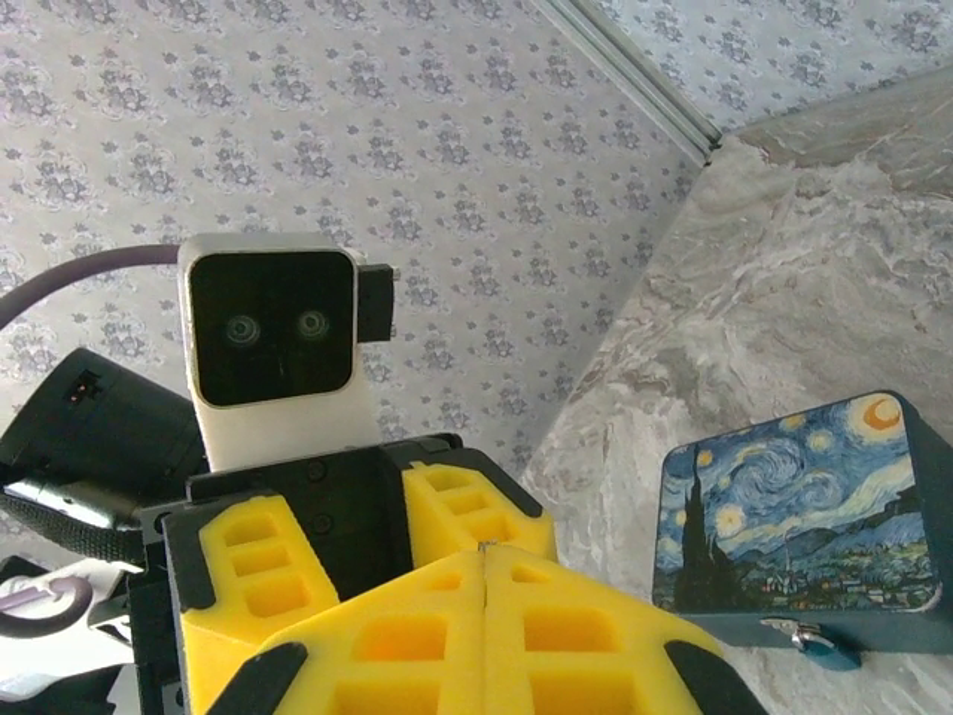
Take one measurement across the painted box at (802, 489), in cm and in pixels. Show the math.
True size ~ 12.8 cm
Opposite edges: (802, 413), (802, 621)
Size in the image = 621 - 413 = 208 px
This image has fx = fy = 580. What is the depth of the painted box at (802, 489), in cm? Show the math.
Depth = focal length * true size / size in the image = 580 * 12.8 / 208 = 35.7 cm
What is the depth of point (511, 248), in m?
0.788
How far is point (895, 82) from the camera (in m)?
0.590
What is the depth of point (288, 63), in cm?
66.2
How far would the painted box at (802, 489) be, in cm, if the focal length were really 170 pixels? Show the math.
Depth = focal length * true size / size in the image = 170 * 12.8 / 208 = 10.5 cm
